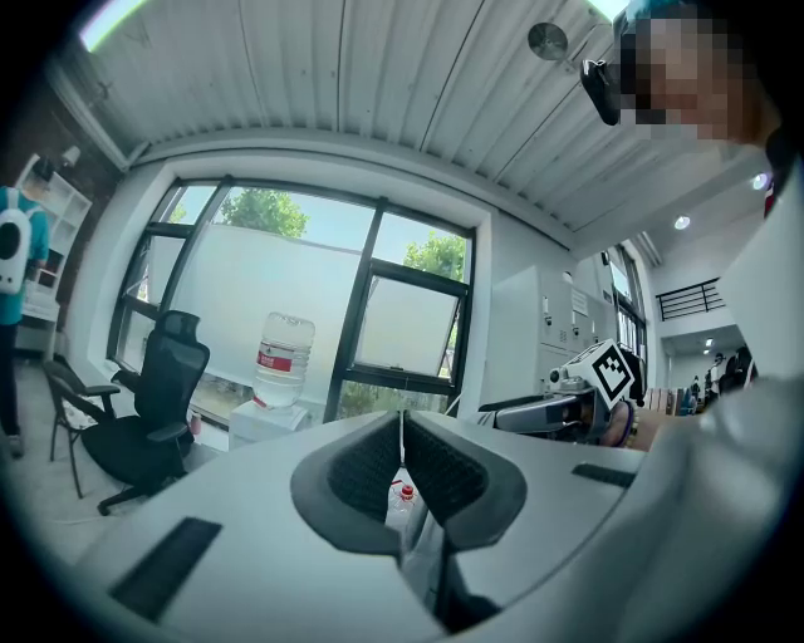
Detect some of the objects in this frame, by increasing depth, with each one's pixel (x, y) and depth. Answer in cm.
- clear bottle: [284, 349]; 76.4 cm
- white locker cabinet: [557, 291]; 99.6 cm
- white locker cabinet: [516, 319]; 107.8 cm

